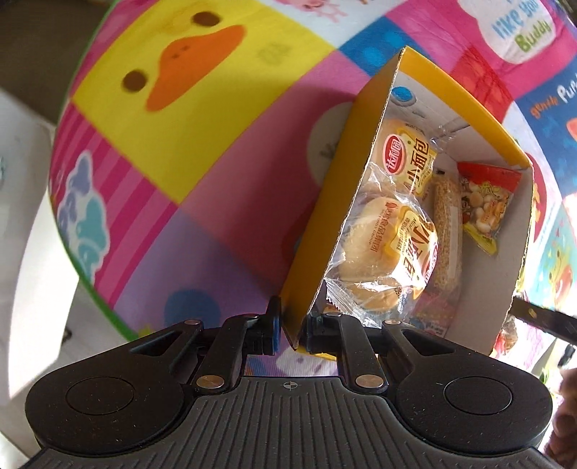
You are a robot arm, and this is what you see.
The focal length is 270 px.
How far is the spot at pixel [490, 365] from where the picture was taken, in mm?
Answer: 55 mm
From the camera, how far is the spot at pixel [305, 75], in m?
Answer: 0.178 m
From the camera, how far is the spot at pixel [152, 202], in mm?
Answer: 164 mm
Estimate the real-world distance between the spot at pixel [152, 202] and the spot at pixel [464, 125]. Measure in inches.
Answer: 8.5 in
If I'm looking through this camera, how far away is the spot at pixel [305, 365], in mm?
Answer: 185 mm
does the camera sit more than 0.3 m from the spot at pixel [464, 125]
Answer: no
